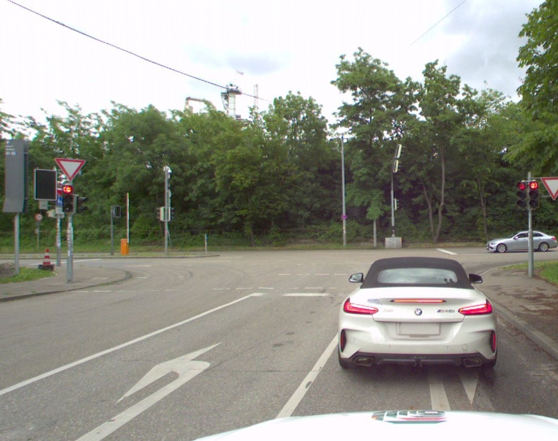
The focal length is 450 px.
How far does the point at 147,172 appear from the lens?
4204 cm

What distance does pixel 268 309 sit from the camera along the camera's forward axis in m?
9.94

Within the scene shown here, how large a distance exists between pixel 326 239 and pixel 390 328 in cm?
3678

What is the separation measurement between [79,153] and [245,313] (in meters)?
46.1

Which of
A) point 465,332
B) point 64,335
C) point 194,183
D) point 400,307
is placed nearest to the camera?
point 465,332

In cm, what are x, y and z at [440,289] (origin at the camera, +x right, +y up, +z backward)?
(181, -76, -475)

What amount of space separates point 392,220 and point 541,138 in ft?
86.0

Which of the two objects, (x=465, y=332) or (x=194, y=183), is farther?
(x=194, y=183)

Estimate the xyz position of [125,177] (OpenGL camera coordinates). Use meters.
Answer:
(-11.92, 3.41, -42.38)

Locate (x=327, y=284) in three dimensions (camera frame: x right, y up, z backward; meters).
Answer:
(1.60, -1.98, -14.21)

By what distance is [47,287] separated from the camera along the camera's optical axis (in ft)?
54.0

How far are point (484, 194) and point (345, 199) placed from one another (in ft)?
41.0

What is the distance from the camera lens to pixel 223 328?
27.0 ft

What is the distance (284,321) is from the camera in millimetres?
8430

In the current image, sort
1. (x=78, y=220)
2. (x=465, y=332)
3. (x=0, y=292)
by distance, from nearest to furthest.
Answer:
(x=465, y=332) < (x=0, y=292) < (x=78, y=220)

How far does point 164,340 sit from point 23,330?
3.00m

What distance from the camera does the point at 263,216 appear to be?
134 ft

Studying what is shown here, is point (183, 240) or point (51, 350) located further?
point (183, 240)

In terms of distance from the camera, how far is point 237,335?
24.8ft

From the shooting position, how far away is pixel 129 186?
43.5m

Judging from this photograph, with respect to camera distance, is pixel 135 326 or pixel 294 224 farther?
pixel 294 224

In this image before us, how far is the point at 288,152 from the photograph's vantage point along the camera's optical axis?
4147 centimetres

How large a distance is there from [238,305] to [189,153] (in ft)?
108
